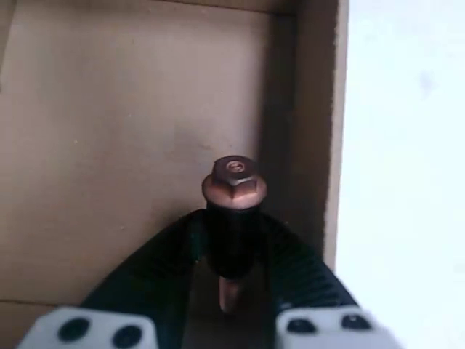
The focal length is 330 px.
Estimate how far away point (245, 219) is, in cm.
12.3
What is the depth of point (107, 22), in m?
0.189
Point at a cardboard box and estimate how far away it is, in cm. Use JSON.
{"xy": [126, 94], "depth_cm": 18.3}
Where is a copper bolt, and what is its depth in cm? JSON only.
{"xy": [235, 187], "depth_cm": 11.6}
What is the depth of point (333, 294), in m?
0.091
